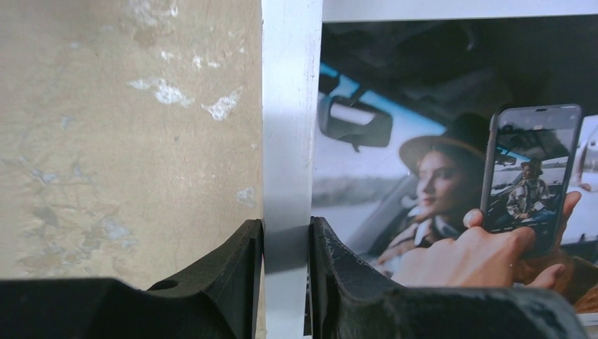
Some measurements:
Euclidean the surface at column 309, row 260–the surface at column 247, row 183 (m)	0.110
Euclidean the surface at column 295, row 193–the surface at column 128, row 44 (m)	0.155
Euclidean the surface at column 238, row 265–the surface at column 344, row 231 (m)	0.170
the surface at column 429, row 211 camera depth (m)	0.244
